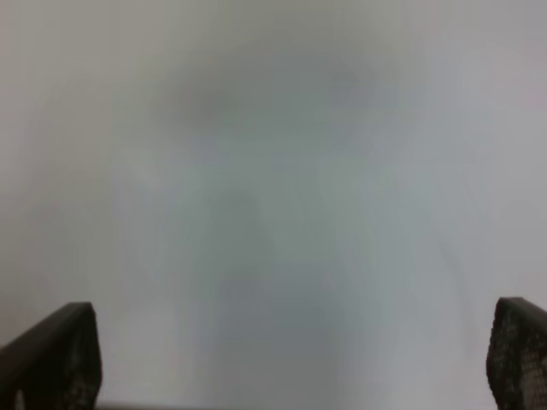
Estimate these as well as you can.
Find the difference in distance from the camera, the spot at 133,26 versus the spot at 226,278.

The camera's distance to the spot at 133,26 is greater than its distance to the spot at 226,278 by 5.1 centimeters.

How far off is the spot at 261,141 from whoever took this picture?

The z-distance from the camera to the spot at 261,141 is 35.9 centimeters.

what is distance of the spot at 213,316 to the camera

In this image, the depth of the spot at 213,316 is roughly 32.6 centimeters.

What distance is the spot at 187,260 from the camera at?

The spot at 187,260 appears at a camera distance of 33.6 centimeters.

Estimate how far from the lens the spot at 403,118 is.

In this image, the depth of the spot at 403,118 is roughly 36.2 centimeters.

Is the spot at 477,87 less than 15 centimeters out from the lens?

No

